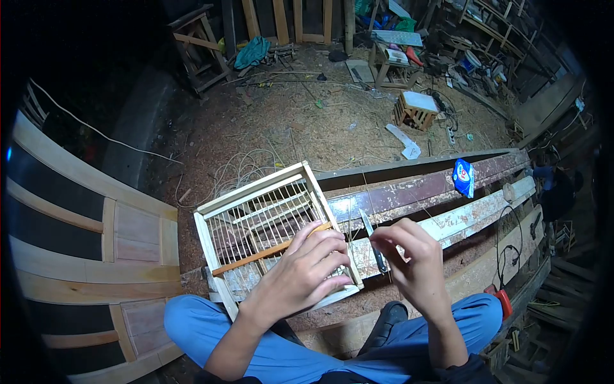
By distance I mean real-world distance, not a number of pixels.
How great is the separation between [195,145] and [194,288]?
1.118 m

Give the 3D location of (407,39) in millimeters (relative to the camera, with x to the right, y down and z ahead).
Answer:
(1167, -1822, 1542)

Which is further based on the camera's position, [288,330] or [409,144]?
[409,144]

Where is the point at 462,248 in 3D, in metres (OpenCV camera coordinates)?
(0.990, 0.346, 0.930)

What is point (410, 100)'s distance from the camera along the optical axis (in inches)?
46.17

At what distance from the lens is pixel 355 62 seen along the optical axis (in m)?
1.653

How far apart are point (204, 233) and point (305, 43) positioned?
7.459 ft

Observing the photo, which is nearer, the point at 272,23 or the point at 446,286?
the point at 446,286

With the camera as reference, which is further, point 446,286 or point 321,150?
point 321,150

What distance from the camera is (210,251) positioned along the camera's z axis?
29.0cm

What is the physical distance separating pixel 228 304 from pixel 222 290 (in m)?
0.024

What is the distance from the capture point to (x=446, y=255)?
2.997 feet

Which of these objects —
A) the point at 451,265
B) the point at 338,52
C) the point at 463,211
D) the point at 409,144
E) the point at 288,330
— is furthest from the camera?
the point at 338,52

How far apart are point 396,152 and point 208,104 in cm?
174.4

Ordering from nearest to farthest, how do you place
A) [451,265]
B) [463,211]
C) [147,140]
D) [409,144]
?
[463,211] → [451,265] → [409,144] → [147,140]

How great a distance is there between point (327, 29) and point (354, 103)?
1131 millimetres

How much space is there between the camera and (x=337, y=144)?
1372 millimetres

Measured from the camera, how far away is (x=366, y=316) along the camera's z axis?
558 millimetres

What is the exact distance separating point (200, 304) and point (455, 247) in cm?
128.8

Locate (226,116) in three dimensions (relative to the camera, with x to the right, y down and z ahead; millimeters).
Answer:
(-699, -671, 1499)

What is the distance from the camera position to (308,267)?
21.5 centimetres

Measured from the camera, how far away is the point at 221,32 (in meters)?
1.577

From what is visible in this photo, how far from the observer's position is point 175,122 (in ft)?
5.158
